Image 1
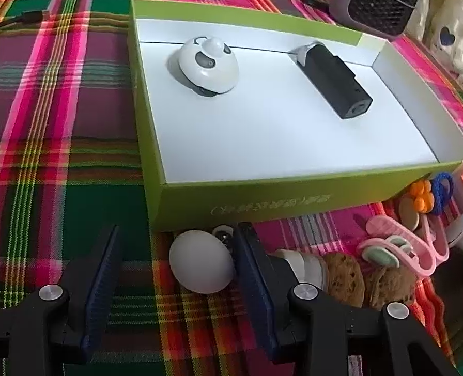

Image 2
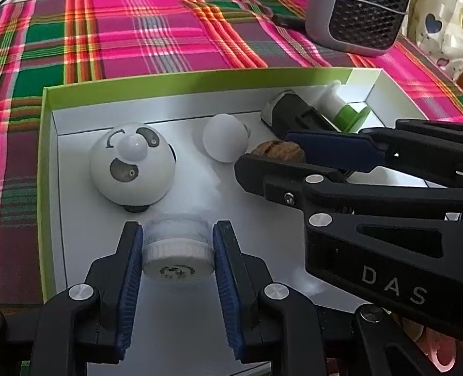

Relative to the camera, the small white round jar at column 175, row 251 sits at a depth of 10 cm.
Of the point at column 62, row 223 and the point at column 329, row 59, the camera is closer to the point at column 62, row 223.
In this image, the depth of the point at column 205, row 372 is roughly 11 cm.
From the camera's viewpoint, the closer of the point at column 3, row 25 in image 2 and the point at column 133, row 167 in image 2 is the point at column 133, row 167 in image 2.
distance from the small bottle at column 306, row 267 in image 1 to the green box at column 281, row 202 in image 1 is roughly 3 cm
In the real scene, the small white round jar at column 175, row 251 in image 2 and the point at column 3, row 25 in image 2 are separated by 29 cm, point to point.
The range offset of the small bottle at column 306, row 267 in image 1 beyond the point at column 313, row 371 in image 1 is 6 cm.
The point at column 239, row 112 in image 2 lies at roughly 20 cm from the camera.
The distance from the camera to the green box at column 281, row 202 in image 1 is 14 cm.
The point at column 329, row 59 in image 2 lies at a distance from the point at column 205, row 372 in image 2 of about 28 cm.
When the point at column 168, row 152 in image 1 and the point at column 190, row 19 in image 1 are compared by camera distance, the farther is the point at column 190, row 19 in image 1.
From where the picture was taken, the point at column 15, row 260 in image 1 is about 10 cm away.
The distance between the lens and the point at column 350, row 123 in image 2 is 19 cm.
